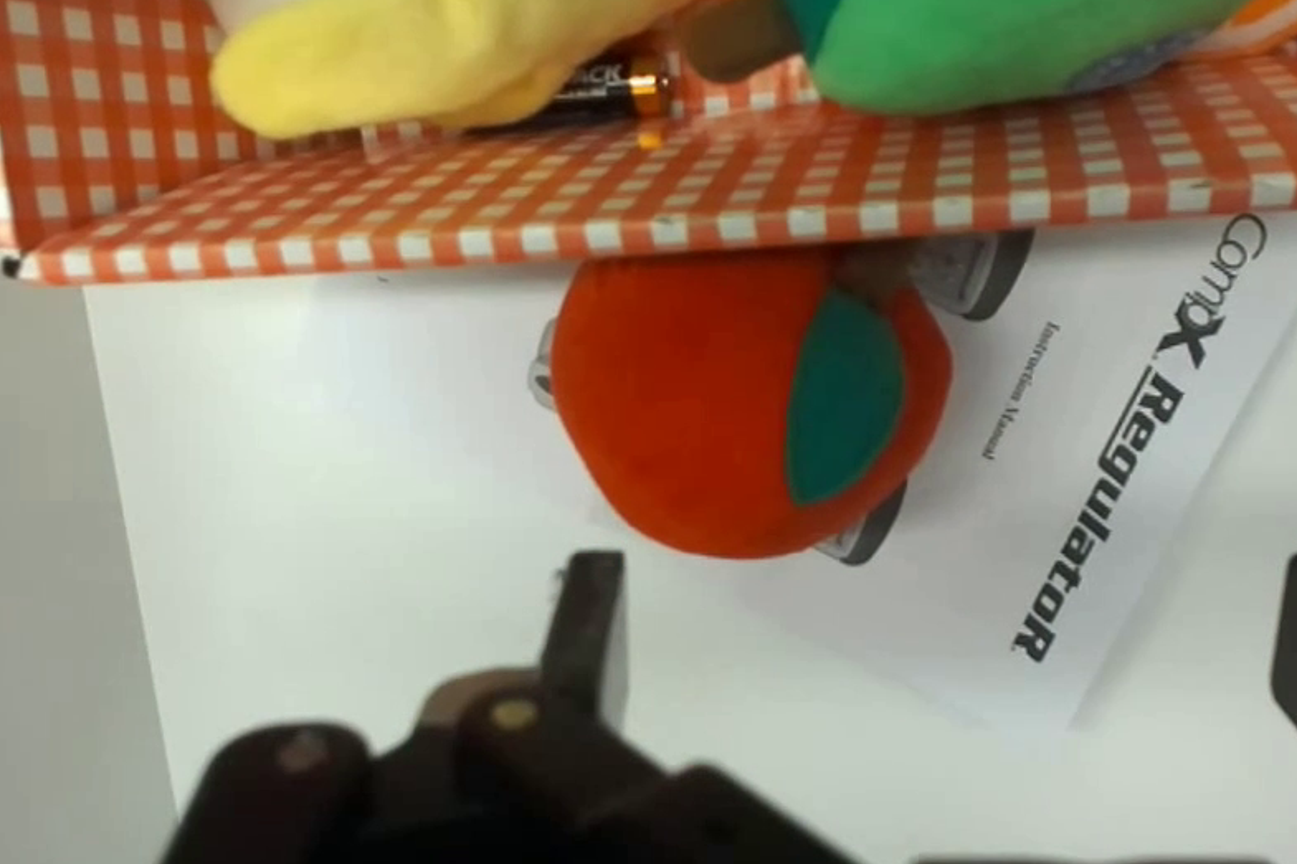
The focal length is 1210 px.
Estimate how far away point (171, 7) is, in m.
0.236
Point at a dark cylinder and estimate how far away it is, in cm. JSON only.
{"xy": [602, 88], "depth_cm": 26.1}
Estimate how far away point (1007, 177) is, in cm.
17.7
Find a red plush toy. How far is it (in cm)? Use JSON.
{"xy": [709, 400], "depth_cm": 21.8}
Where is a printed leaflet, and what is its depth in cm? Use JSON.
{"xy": [1087, 503], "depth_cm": 28.1}
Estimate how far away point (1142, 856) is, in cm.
30.1
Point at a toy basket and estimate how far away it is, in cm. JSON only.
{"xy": [871, 179], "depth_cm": 18.5}
